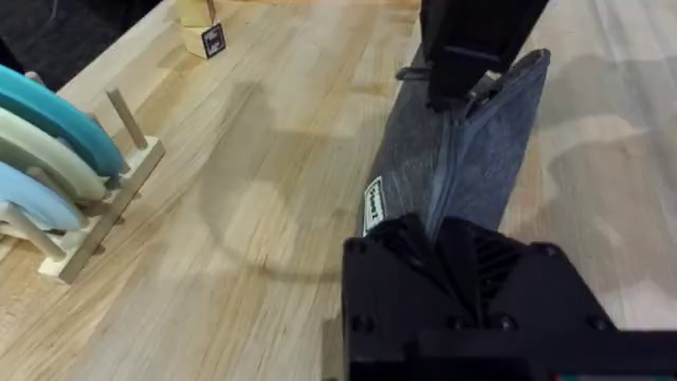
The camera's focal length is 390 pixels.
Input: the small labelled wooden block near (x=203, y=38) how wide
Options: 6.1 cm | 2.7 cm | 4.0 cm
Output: 4.0 cm
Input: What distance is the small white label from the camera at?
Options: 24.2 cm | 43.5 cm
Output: 24.2 cm
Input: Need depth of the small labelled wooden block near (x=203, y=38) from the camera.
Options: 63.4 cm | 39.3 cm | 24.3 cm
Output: 39.3 cm
